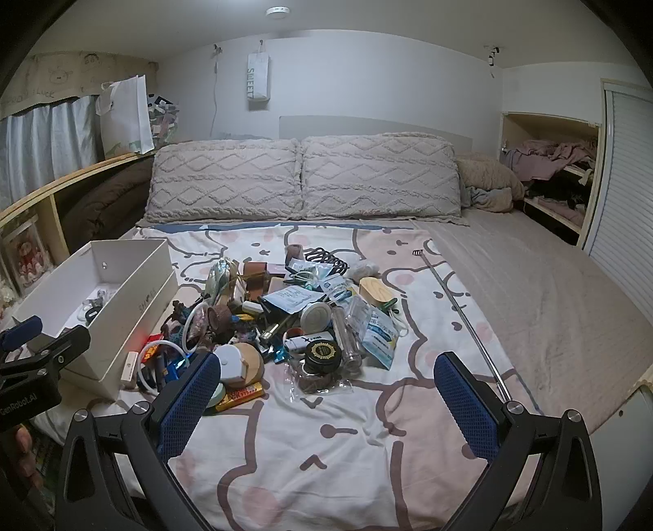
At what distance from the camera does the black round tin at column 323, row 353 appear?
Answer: Roughly 28.7 cm
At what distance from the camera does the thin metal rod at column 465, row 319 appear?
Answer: Roughly 34.4 cm
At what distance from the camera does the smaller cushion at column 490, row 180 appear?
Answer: Roughly 88.4 cm
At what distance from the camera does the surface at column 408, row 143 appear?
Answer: Roughly 82.6 cm
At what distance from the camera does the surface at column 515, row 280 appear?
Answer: Roughly 42.7 cm
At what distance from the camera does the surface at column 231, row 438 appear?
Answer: Roughly 20.6 cm
